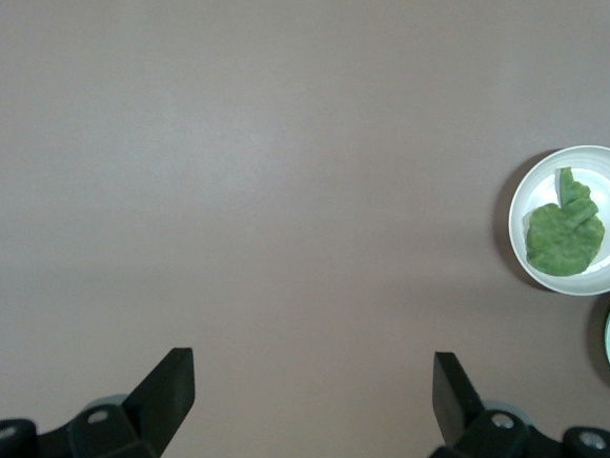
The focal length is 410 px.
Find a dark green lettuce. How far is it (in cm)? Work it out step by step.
Location: (564, 236)
Opposite edges: (540, 269), (589, 196)
Apparent span = √((589 - 540)² + (269 - 196)²) = 88 px
Real span ≈ 11.5 cm
Distance = focal length · real span / apparent span = 410 · 11.5 / 88 = 53.6 cm
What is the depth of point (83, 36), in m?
0.558
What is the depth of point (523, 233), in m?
0.547
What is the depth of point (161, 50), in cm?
55.6
